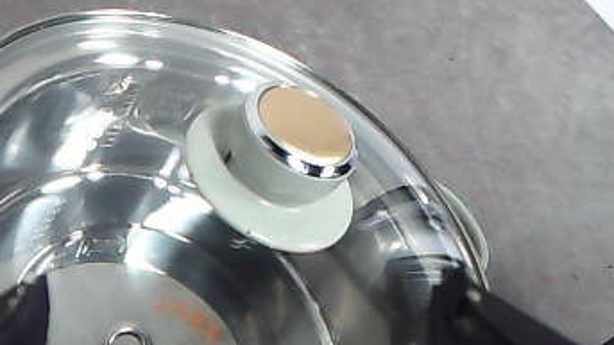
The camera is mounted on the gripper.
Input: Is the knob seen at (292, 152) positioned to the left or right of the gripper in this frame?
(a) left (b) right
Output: b
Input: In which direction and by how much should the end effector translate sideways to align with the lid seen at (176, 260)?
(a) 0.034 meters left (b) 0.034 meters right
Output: a
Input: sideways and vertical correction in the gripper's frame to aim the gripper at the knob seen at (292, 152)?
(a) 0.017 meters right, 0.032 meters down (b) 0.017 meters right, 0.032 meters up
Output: a
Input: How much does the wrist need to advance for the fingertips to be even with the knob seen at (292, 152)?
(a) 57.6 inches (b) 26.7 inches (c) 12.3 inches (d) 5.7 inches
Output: d
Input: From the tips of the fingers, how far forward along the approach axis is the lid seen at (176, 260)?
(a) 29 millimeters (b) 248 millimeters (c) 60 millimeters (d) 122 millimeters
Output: b
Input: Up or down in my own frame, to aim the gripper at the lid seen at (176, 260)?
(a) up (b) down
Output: b
